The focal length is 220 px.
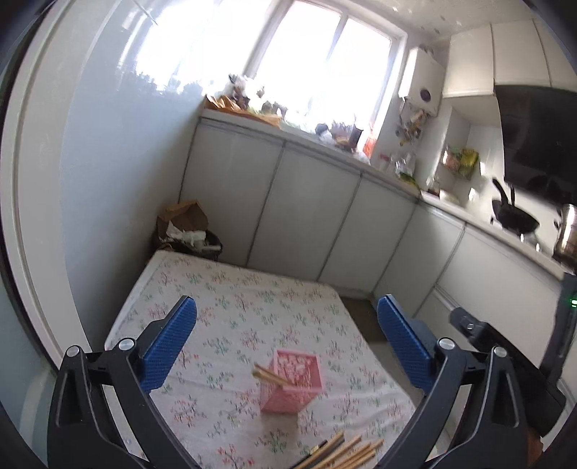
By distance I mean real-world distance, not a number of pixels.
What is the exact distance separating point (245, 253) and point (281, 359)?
79.7 centimetres

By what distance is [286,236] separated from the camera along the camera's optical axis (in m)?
1.077

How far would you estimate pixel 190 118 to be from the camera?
0.710 m

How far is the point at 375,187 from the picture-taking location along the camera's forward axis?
104.2 centimetres

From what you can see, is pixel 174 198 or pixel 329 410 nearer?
pixel 329 410

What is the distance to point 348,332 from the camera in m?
0.547

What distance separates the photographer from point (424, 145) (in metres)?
1.420

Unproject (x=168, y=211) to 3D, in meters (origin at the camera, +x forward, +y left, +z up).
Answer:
(0.734, 0.442, 0.092)

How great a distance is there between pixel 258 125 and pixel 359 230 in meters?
0.714

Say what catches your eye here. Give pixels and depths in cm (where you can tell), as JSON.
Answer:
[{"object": "floral-clothed table", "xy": [252, 310], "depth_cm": 51.5}, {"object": "black wok", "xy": [514, 217]}, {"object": "cardboard bag", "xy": [191, 215], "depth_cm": 82.5}, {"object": "pink lattice holder", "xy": [293, 383]}]

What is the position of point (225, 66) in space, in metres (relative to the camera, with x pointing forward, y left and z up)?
(0.814, 0.307, 0.827)

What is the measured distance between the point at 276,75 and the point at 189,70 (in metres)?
1.073

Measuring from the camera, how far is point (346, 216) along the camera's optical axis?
1080 mm

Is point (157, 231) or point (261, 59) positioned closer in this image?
point (157, 231)

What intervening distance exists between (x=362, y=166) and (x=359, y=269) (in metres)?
0.577

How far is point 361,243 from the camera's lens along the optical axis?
1155 millimetres

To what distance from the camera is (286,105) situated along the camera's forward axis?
137.1 centimetres

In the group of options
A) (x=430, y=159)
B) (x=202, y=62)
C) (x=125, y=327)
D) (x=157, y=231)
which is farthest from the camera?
(x=430, y=159)
